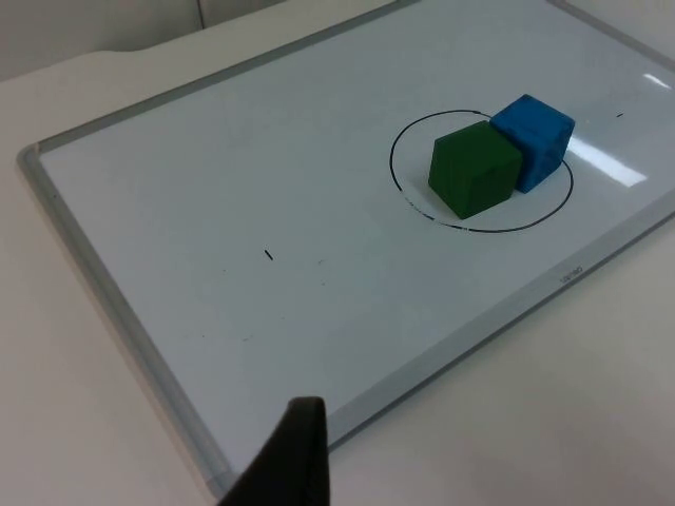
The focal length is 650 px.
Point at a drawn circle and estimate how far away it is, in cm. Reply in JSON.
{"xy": [418, 202], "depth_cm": 53.3}
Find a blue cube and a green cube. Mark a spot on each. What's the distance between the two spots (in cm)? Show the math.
Blue cube: pixel (538, 129), depth ≈ 51.0 cm
Green cube: pixel (477, 163), depth ≈ 48.7 cm
Offset across the image ≈ 6.1 cm
Depth offset = 51.0 - 48.7 = 2.3 cm
Total distance = √(offset across the image² + depth offset²) = √(6.1² + 2.3²) = 6.5 cm
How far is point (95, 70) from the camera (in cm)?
66.8
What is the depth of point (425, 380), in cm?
42.9
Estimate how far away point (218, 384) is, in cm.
42.8
